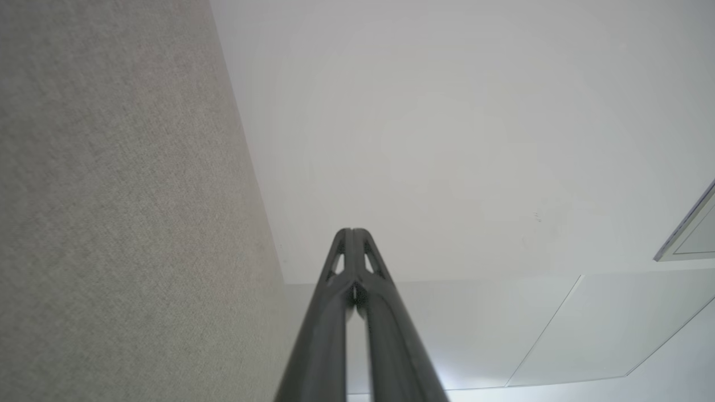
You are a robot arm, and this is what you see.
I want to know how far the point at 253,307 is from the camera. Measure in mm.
398

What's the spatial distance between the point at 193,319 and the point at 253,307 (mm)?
153

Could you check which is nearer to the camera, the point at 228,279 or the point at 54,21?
point at 54,21

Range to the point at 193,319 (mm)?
251

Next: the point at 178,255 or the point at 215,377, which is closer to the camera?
point at 178,255

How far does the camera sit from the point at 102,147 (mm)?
161

